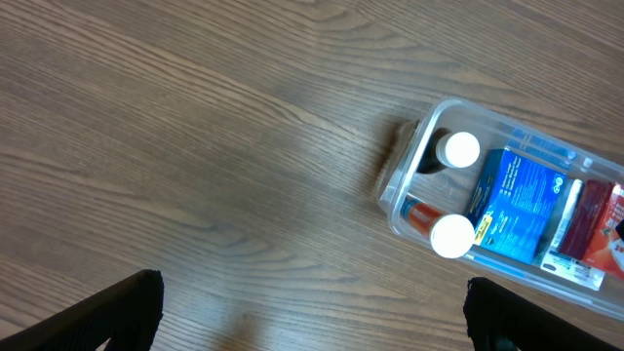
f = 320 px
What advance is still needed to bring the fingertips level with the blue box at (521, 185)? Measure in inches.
About 9.4 in.

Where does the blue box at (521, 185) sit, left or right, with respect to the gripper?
Right.

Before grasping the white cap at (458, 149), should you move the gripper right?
Yes.

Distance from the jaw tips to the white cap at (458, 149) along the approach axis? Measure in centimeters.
About 17.2 cm.

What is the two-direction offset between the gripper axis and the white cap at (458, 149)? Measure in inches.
4.7 in to the right; 0.9 in down.

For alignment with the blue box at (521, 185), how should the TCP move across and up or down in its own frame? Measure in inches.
9.1 in to the right; 3.6 in down.

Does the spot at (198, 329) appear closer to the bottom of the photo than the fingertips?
Yes.

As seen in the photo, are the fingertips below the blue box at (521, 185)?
Yes.

